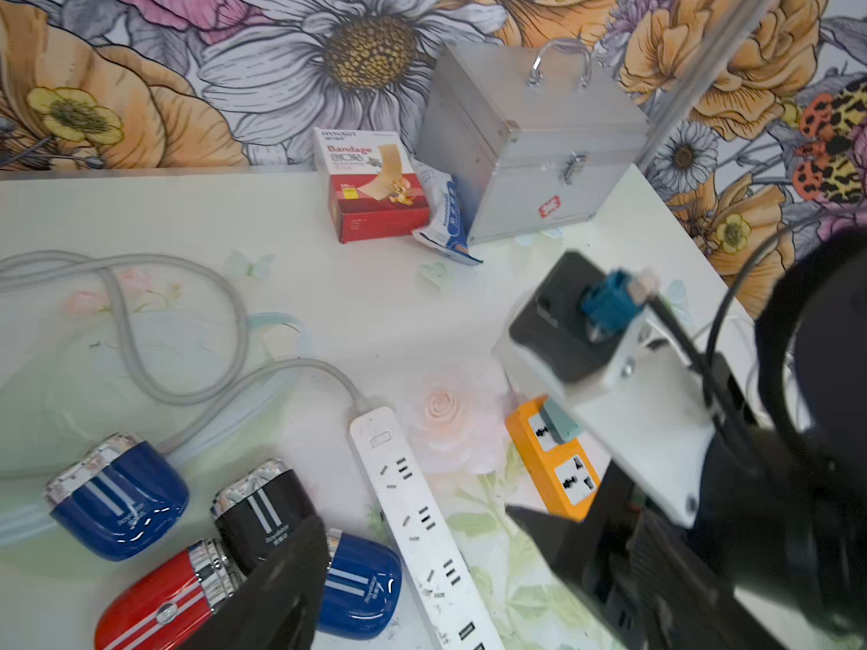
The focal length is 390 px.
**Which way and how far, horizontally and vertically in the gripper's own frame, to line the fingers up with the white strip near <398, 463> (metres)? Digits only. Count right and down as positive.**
[-0.073, 0.160]

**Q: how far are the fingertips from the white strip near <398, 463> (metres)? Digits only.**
0.250

